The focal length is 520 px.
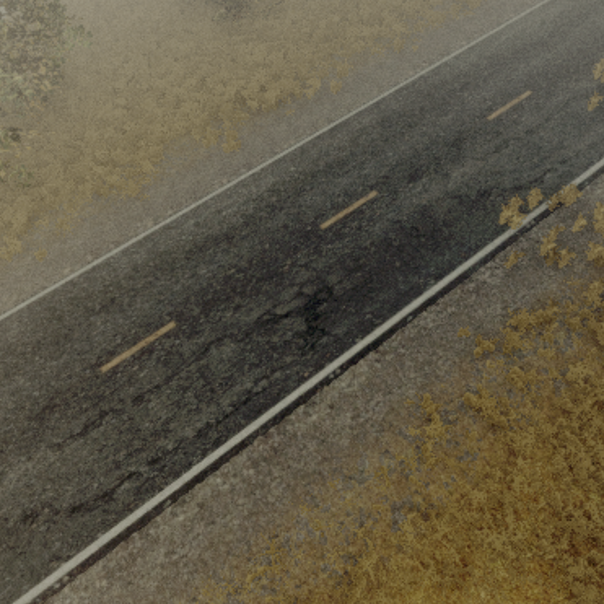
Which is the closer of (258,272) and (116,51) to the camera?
(258,272)

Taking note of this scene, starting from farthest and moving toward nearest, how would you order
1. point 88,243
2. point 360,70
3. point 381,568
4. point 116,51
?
point 116,51
point 360,70
point 88,243
point 381,568

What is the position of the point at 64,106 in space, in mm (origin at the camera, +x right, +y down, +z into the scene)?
(-10076, -8275, 20620)

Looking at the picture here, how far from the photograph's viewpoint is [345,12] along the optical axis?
2252 cm

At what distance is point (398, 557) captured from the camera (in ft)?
37.4

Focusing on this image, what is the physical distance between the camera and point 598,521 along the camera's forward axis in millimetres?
11372

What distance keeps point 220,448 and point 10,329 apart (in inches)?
285

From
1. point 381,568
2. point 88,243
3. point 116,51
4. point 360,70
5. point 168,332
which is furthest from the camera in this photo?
point 116,51

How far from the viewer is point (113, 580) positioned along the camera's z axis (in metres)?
11.3

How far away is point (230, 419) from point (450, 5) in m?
20.7

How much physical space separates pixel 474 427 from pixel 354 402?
2.75m

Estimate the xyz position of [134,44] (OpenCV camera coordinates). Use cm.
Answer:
(-788, -1208, 2278)

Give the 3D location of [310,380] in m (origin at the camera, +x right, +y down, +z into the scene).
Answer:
(0.16, 1.87, 13.25)

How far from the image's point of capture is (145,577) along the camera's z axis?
1131 centimetres

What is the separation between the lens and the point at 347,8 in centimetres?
2269

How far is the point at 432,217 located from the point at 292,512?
9029mm

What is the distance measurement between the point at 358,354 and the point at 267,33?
15932 millimetres

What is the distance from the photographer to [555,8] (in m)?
21.4

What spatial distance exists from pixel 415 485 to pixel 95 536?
7.02m

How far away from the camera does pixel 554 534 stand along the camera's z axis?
1155 centimetres

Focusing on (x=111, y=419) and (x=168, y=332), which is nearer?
(x=111, y=419)

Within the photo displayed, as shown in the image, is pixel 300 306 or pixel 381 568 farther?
pixel 300 306

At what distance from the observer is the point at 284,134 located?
1862 centimetres
